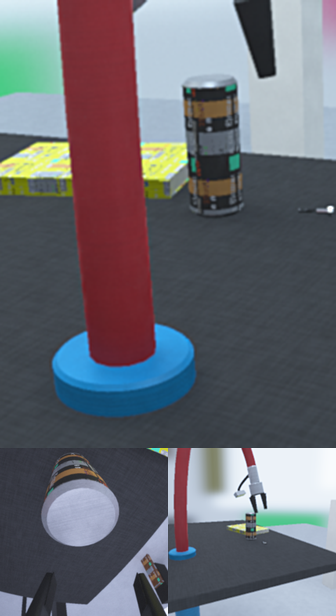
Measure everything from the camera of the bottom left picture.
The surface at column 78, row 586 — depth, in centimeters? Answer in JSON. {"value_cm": 39.1}
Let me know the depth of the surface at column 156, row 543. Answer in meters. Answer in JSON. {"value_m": 1.685}
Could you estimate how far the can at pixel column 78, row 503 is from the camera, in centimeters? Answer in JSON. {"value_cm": 8.6}
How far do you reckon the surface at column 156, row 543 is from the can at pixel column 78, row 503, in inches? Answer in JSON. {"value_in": 72.9}
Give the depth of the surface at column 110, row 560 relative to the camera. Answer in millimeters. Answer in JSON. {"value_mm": 336}
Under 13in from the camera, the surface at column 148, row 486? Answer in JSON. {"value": true}
